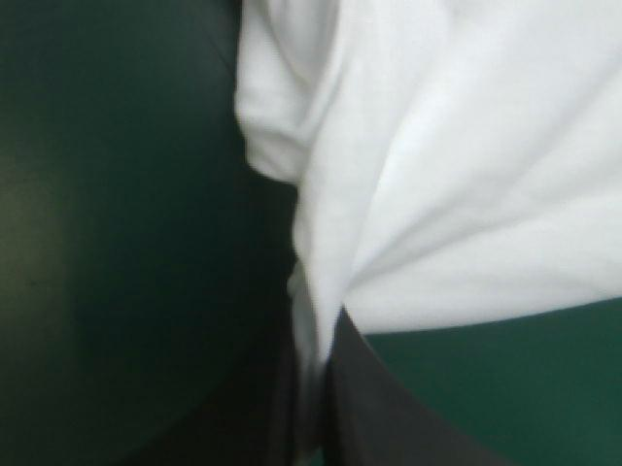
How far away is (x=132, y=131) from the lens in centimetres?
12.2

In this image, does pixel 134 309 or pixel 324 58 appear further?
pixel 134 309

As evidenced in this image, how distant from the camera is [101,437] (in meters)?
0.130

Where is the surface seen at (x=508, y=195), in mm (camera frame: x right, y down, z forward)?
(58, -4, 138)

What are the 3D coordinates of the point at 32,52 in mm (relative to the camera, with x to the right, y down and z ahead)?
(-66, -38, 116)

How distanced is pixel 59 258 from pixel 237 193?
0.047 meters

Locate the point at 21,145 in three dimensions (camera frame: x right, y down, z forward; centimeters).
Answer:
(-6.9, -1.6, 11.8)

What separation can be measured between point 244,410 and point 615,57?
0.454ft

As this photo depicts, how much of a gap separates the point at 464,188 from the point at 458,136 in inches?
0.58

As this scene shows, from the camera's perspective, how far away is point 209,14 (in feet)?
0.400

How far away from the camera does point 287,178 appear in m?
0.102

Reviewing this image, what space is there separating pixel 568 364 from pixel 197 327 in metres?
0.116

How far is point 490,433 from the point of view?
15.3cm

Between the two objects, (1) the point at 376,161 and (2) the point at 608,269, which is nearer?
(1) the point at 376,161

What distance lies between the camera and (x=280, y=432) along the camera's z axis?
0.066m

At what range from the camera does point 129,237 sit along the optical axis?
12.5 centimetres

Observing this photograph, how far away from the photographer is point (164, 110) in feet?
0.401

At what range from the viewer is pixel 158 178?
12.4cm

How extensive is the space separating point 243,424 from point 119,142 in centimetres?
8.1

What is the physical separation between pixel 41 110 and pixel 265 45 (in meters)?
0.060

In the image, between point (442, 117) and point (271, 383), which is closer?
point (271, 383)
